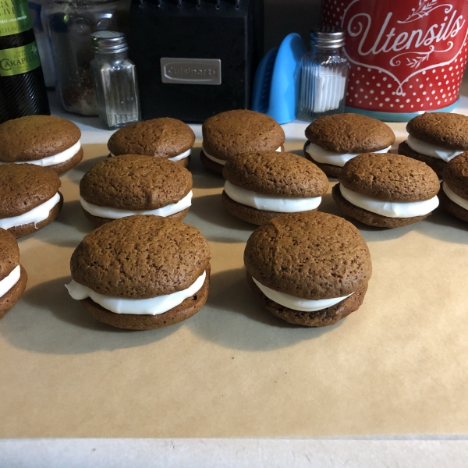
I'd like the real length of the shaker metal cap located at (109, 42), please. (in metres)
0.031
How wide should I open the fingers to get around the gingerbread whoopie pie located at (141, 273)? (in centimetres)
7.0
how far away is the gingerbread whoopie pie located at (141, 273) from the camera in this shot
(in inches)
16.5
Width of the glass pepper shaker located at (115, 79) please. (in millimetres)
37
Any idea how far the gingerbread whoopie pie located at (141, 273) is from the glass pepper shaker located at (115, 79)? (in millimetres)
266
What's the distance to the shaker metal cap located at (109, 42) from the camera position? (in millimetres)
602
